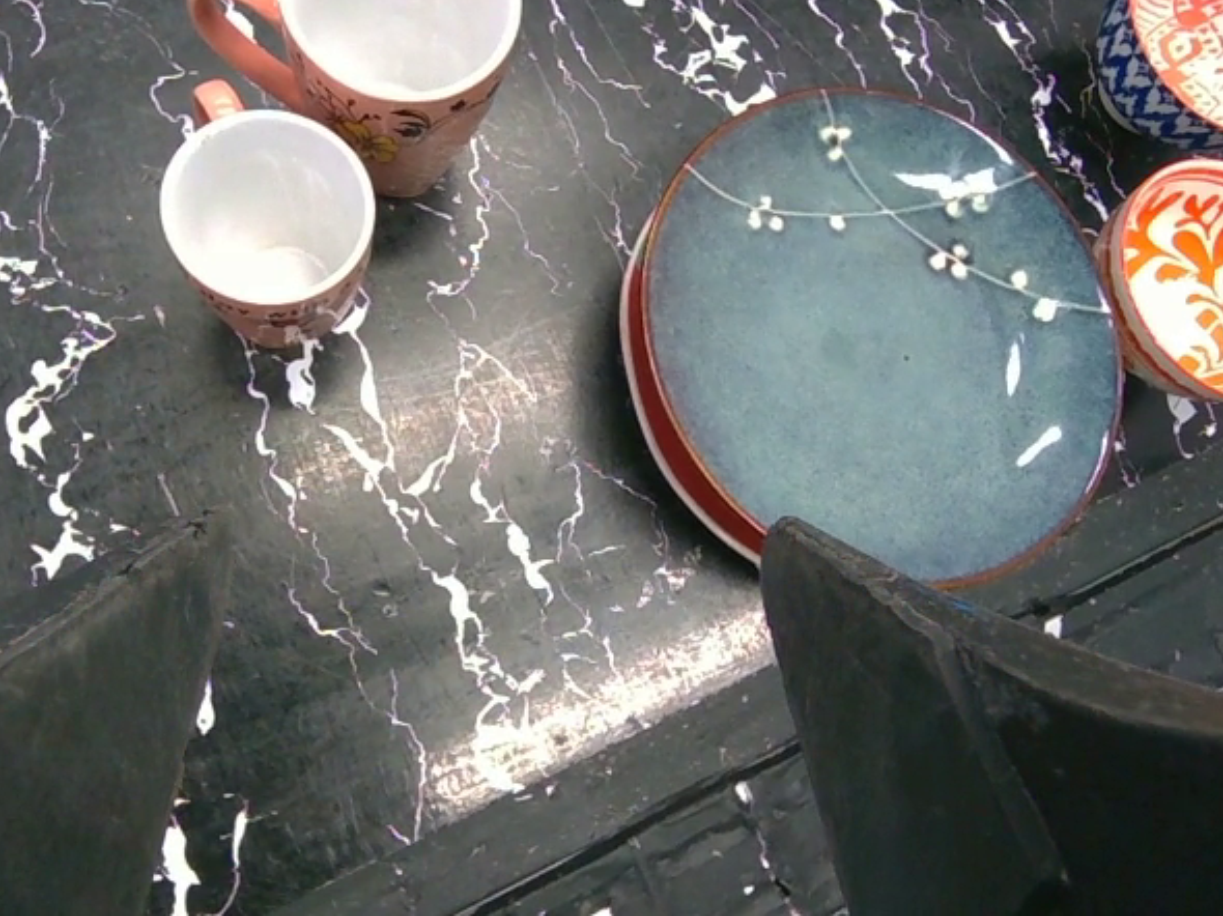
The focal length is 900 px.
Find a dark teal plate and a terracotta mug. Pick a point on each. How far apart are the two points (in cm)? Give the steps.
Dark teal plate: at (886, 361), depth ≈ 37.7 cm
Terracotta mug: at (268, 202), depth ≈ 31.4 cm
Difference across the image ≈ 24.9 cm
Depth difference = 37.7 - 31.4 = 6.3 cm
Distance = √(difference across the image² + depth difference²) = √(24.9² + 6.3²) = 25.7 cm
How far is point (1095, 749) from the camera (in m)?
0.066
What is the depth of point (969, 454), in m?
0.370
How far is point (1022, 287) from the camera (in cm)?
38.9
